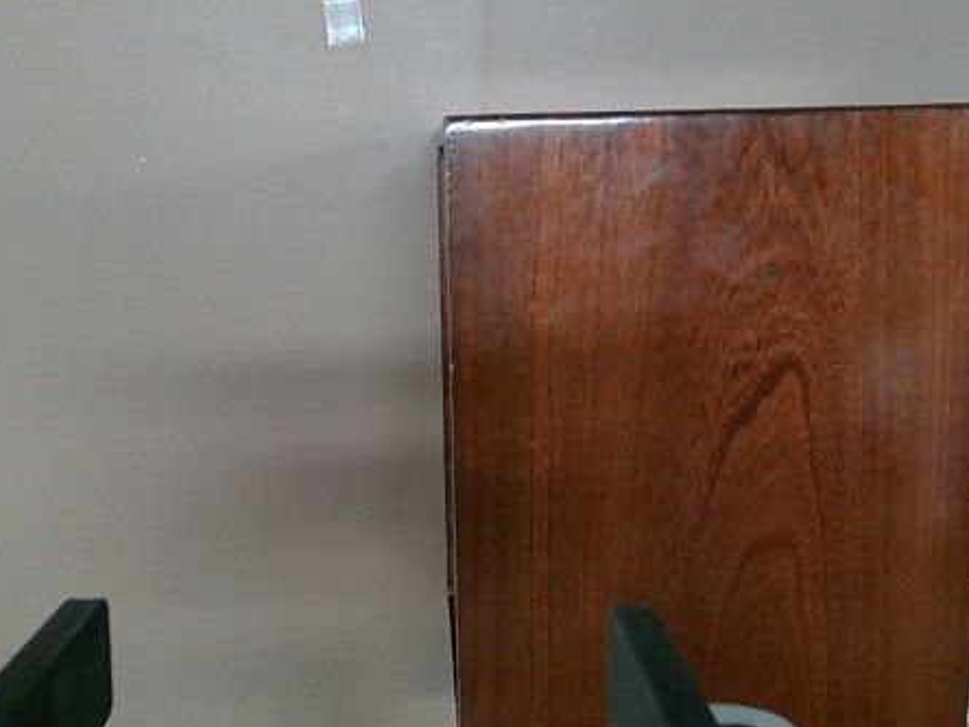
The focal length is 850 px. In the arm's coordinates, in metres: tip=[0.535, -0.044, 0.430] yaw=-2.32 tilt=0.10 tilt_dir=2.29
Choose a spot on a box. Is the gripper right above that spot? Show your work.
Box: at (723, 426)
Going straight down, the gripper lands at: (406, 278)
Error right in the picture ≈ 0.151 m
Error up in the picture ≈ -0.039 m
Picture right, in the arm's axes = (cos(yaw), sin(yaw)) = (cos(-2.32), sin(-2.32)) = (-0.681, -0.732)
Picture up, in the arm's axes = (-sin(yaw), cos(yaw)) = (0.732, -0.681)
Move = error right × picture right + error up × picture up = 0.151 × (-0.681, -0.732) + (-0.039) × (0.732, -0.681) = (-0.131, -0.084) m
Goal = tip + move = (0.535, -0.044) + (-0.131, -0.084) = (0.404, -0.128) m
Length of the move = √((-0.131)² + (-0.084)²) = 0.156 m
Lined up (within 0.02 m)? 0.156 ≥ 0.02, so no
